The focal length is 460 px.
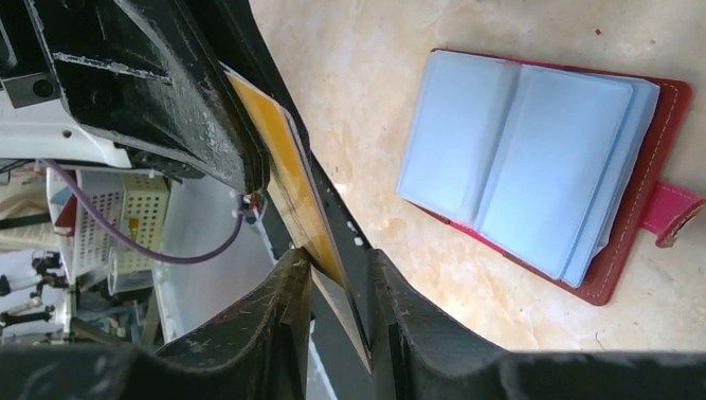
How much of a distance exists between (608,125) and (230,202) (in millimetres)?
494

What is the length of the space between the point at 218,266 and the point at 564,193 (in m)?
0.517

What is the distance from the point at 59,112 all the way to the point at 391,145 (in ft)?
0.930

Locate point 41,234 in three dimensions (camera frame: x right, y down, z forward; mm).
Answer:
(-835, 92, 1210)

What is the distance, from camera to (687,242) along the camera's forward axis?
0.611ft

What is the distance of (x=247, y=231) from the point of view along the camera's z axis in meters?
0.559

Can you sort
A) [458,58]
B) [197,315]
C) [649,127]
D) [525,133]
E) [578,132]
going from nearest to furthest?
[649,127]
[578,132]
[525,133]
[458,58]
[197,315]

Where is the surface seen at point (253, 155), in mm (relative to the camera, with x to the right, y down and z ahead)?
(-27, -12, 122)

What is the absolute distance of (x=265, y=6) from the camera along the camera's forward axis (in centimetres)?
54.6

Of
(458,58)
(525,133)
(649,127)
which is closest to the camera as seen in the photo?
(649,127)

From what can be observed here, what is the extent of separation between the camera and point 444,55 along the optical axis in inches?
11.06

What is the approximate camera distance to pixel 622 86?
0.197 metres

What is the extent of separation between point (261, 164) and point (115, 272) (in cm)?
84.9

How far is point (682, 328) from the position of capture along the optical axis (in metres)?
0.187

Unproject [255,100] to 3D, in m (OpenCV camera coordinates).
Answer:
(-0.025, -0.025, 0.115)

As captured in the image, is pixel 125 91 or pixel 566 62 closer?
pixel 125 91

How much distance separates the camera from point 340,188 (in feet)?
1.310

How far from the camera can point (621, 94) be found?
0.647ft

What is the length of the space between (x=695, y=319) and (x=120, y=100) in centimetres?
23.0

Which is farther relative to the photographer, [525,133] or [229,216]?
[229,216]

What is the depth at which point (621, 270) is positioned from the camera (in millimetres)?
206

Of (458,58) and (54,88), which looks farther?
(458,58)

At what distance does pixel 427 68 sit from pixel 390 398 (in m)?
0.242
